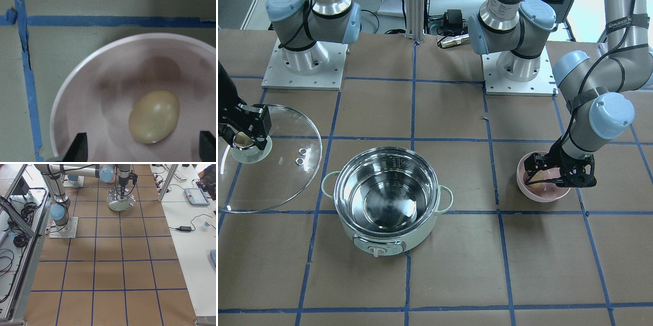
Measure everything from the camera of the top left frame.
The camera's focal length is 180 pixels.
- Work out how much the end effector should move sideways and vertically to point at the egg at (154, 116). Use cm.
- Right 1.2 cm, up 1.6 cm.
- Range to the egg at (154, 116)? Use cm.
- 16.6 cm.
